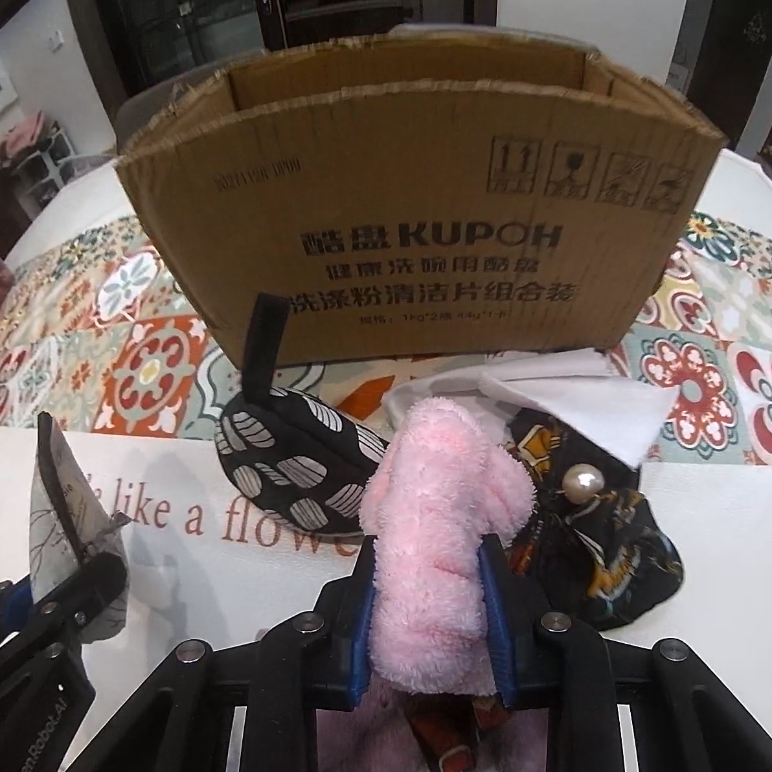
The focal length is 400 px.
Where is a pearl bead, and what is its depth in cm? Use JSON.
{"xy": [582, 480], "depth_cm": 15.0}
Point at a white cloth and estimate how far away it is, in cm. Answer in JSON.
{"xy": [579, 398], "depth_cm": 16.8}
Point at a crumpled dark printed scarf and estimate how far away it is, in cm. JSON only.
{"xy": [611, 567], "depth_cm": 11.4}
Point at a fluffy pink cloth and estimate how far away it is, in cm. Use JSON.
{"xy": [443, 515], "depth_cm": 9.9}
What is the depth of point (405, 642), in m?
0.085
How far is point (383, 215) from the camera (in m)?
0.130
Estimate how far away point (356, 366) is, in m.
0.225
